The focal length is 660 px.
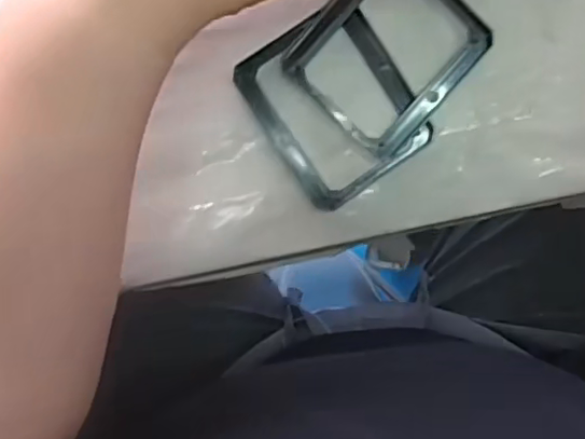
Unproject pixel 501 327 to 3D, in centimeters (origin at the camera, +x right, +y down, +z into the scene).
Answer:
(15.3, 7.8, 46.7)

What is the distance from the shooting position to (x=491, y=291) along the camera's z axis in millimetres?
493

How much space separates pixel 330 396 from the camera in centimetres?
27.9

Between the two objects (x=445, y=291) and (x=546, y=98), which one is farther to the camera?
(x=445, y=291)

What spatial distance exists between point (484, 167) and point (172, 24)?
6.94 inches

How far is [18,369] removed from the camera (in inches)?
9.02

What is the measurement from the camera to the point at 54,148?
8.39 inches

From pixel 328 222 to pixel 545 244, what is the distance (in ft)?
0.777

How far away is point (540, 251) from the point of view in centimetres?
48.4

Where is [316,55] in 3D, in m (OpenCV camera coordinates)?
(0.012, -0.076, 0.318)

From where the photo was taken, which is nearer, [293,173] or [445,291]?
[293,173]

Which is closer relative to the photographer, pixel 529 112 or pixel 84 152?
pixel 84 152

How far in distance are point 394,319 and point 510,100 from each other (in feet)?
0.558

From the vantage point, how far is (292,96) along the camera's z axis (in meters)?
0.317

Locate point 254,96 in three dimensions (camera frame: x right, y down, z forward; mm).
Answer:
(-16, -56, 315)

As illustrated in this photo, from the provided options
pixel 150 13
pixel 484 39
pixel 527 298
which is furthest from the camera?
pixel 527 298

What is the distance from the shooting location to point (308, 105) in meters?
0.318

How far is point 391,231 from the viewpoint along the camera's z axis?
0.325 m

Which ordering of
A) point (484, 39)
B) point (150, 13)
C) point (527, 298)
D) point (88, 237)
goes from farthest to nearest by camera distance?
1. point (527, 298)
2. point (484, 39)
3. point (88, 237)
4. point (150, 13)

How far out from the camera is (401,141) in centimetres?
32.1

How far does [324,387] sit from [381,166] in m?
0.109

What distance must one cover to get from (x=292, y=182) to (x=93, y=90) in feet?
0.423

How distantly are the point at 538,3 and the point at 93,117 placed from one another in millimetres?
224
